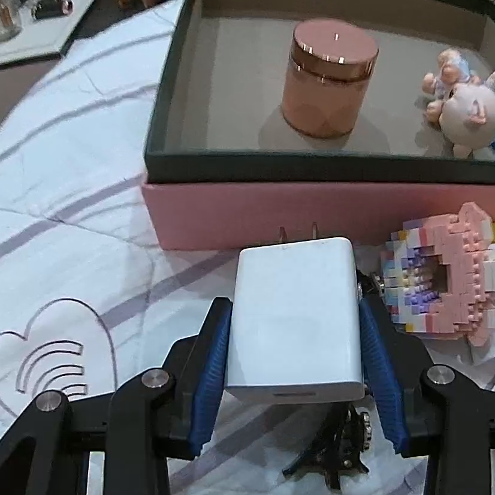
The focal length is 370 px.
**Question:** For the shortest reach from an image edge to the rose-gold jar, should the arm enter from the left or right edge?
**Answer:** Right.

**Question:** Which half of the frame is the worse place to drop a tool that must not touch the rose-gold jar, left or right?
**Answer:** Right.

